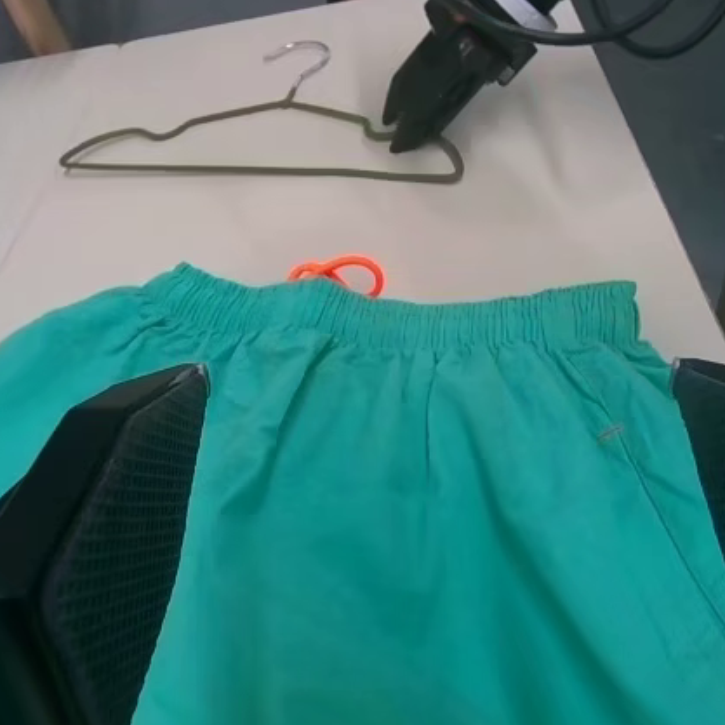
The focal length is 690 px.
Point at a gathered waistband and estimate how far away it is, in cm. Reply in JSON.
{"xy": [579, 315], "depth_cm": 28.0}
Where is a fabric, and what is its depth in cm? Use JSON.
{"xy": [451, 536], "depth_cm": 23.7}
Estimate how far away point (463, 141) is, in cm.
40.8
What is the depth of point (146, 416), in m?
0.08
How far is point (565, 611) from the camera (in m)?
0.21
